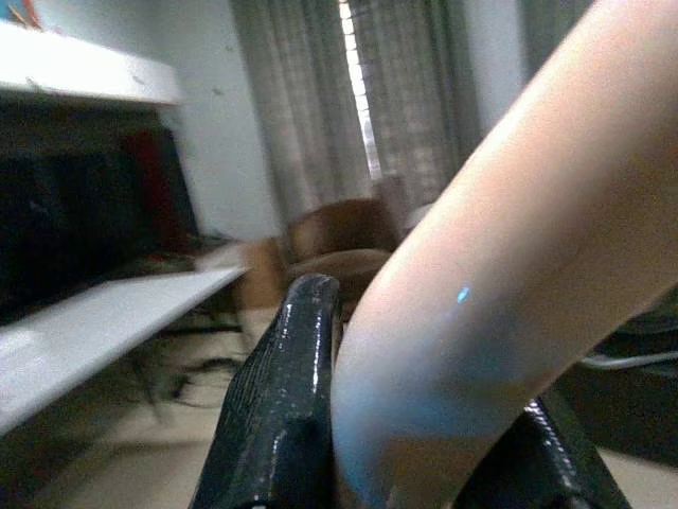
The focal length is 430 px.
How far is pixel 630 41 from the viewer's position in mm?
65

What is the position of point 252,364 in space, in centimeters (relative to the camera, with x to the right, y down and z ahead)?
(-1.3, 1.8, 6.7)

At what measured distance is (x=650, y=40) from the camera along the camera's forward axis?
0.063 m

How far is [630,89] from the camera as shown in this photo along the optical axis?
61 millimetres

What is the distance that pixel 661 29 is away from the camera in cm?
6.3

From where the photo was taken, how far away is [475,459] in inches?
2.48

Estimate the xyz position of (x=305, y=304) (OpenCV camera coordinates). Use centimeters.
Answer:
(-0.6, 1.0, 7.6)

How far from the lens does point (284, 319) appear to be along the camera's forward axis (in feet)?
0.234

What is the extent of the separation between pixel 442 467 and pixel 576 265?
0.034 metres

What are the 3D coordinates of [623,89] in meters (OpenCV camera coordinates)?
(0.041, -0.023, 0.061)

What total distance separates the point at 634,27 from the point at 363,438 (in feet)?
0.240

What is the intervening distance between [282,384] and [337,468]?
14 mm

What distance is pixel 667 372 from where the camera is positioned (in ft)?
3.182

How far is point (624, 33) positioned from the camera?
66 millimetres

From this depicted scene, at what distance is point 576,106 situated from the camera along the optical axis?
6.4cm
